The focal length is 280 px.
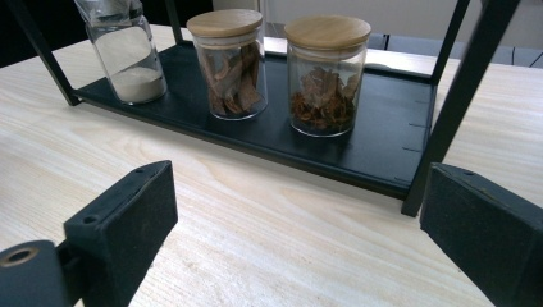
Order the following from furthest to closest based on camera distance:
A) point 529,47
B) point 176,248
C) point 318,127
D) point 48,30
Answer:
point 529,47, point 48,30, point 318,127, point 176,248

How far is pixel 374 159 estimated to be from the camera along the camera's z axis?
0.742 ft

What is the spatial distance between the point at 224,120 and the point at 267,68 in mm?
129

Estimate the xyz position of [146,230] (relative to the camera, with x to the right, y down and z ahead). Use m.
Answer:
(-0.031, 0.019, 0.068)

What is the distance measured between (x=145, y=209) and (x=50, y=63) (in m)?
0.340

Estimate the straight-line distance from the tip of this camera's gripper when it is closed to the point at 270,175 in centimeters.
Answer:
12.1

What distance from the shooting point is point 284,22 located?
65.62 inches

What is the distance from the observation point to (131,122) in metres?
0.305

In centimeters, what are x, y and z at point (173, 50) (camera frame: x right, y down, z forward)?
(-15.5, -16.7, 44.2)

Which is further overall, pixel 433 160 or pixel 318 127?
pixel 318 127

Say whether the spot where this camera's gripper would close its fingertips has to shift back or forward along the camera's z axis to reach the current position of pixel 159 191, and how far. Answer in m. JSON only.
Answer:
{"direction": "back", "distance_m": 0.037}

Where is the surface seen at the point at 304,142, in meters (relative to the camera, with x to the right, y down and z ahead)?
(0.030, -0.011, 0.249)

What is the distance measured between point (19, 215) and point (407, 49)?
8.225 feet

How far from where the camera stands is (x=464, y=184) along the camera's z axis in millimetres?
70

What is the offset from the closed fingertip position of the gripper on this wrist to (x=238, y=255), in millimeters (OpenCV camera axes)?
(-29, 56, 65)

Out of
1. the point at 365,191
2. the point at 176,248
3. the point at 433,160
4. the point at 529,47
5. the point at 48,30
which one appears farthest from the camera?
the point at 529,47

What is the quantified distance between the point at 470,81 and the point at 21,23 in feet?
1.279

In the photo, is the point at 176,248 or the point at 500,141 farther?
the point at 500,141

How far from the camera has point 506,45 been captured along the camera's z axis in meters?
1.251

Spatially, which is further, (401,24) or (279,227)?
(401,24)

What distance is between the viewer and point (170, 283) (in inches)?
6.49

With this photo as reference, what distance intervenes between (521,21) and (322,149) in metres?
1.504

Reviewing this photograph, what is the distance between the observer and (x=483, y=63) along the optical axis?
122 mm

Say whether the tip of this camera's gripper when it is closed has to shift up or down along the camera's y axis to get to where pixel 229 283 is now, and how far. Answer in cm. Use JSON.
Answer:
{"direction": "down", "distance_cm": 6.8}

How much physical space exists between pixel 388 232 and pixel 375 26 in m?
1.547

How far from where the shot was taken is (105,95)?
1.073 ft

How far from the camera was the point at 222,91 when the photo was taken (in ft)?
0.864
